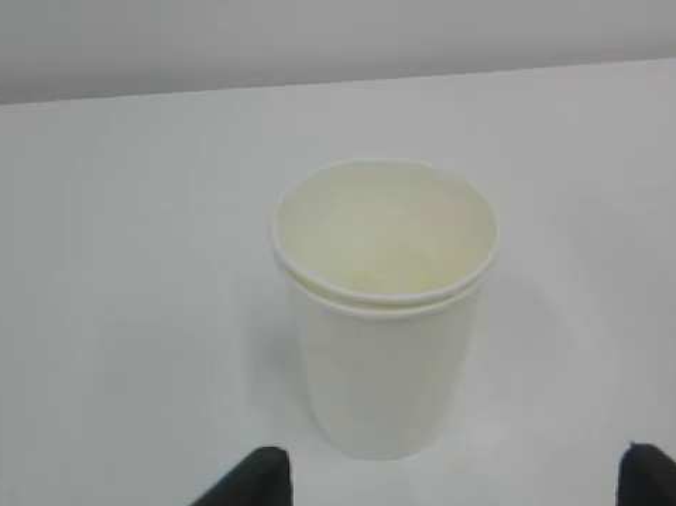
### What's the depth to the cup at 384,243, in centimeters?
Close to 23.9cm.

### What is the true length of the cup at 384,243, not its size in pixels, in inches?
Estimated 3.9in.

